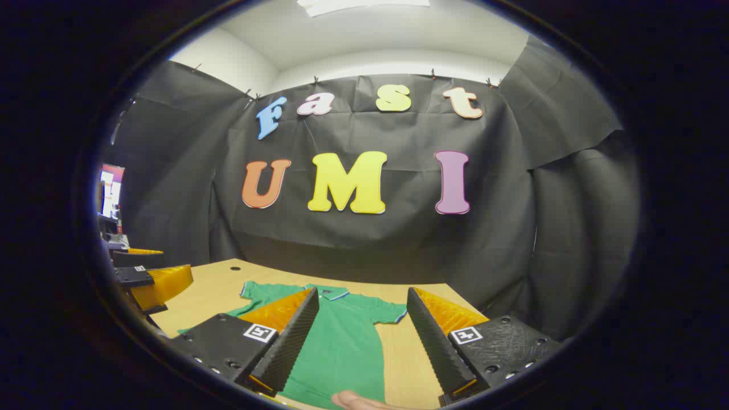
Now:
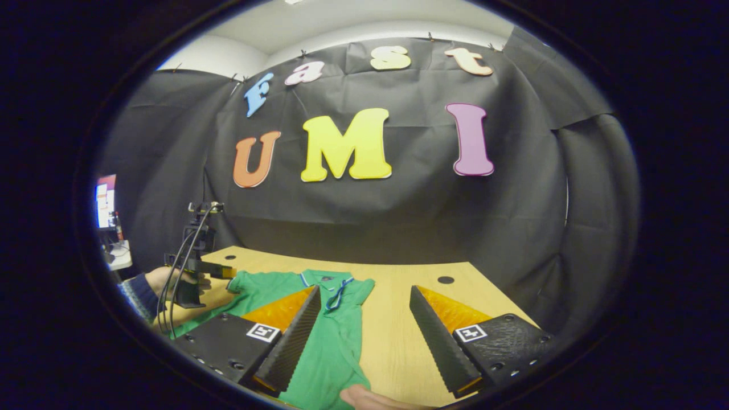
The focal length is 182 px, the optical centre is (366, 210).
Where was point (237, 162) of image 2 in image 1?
[247, 182]
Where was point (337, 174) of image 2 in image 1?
[340, 207]
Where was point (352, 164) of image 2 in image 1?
[353, 200]
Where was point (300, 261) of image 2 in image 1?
[301, 276]
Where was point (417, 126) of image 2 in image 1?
[409, 170]
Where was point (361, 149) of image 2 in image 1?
[362, 188]
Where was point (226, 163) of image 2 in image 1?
[235, 180]
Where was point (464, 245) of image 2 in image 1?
[442, 270]
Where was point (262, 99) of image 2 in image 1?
[274, 124]
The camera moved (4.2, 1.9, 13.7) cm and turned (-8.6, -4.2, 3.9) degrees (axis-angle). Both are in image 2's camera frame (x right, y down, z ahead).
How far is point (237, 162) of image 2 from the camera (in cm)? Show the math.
Same point in image 1: (247, 182)
Lens distortion: too large to triangulate
Depth by eye ≈ 74.2 cm
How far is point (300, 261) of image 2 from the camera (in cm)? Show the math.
Same point in image 1: (301, 276)
Lens distortion: too large to triangulate
Depth by eye ≈ 67.7 cm
